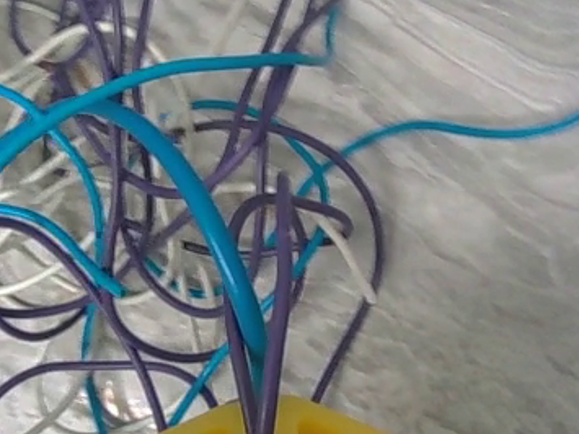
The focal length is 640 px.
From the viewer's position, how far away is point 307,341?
132mm

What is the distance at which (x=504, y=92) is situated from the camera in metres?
0.13

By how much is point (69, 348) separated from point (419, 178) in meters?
0.09

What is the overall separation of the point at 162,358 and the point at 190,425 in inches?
2.31

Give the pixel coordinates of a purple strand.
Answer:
[282, 274]

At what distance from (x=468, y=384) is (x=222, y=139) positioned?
0.236 feet

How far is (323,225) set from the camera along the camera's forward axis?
13.1cm

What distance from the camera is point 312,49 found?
0.14 metres

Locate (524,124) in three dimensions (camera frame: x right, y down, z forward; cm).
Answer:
(4.5, -1.8, 12.5)

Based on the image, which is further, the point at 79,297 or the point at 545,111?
the point at 79,297

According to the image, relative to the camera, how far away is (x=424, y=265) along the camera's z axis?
0.13 metres

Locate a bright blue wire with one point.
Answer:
(209,227)

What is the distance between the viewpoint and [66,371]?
148mm

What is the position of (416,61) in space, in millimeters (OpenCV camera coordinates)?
(26, -32, 132)

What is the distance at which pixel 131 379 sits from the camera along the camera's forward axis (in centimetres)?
14.3

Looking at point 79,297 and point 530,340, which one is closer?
point 530,340

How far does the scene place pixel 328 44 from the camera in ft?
0.45

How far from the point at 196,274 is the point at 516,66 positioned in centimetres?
7.8
